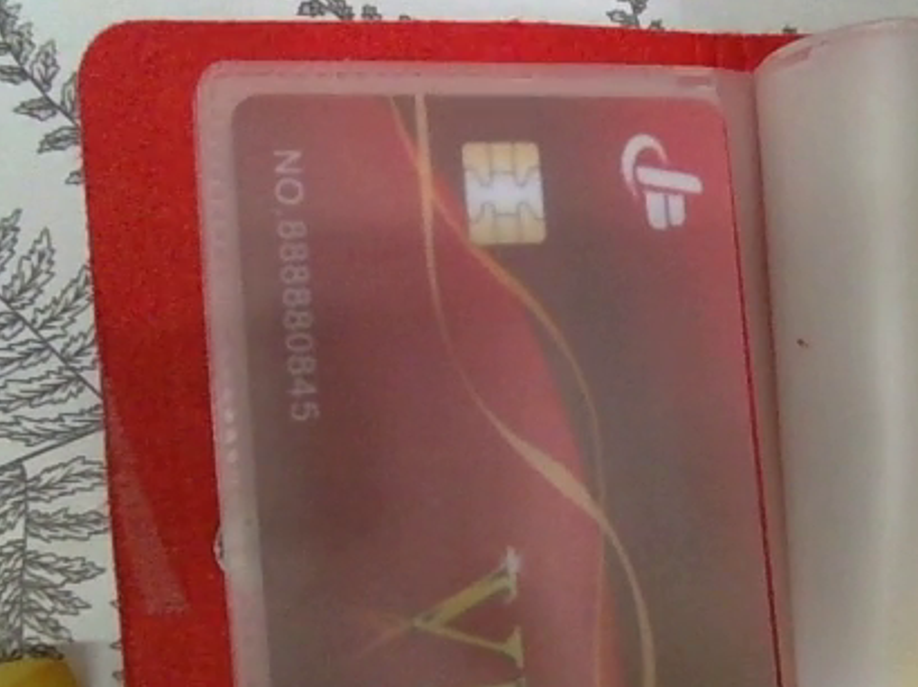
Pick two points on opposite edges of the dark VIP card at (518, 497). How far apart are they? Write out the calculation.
Actual size ≈ 5.3 cm
Opposite edges: (258, 518), (757, 478)
Size in the image = √((757 - 258)² + (518 - 478)²) = 501 px
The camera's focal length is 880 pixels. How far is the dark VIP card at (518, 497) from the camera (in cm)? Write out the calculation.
Distance from the camera = focal length × actual size / size in the image = 880 × 5.3 / 501 = 9.3 cm
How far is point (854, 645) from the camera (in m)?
0.093
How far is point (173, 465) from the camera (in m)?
0.086
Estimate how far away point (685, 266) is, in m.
0.097
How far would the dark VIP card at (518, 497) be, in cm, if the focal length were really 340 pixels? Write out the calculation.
Distance from the camera = focal length × actual size / size in the image = 340 × 5.3 / 501 = 3.6 cm
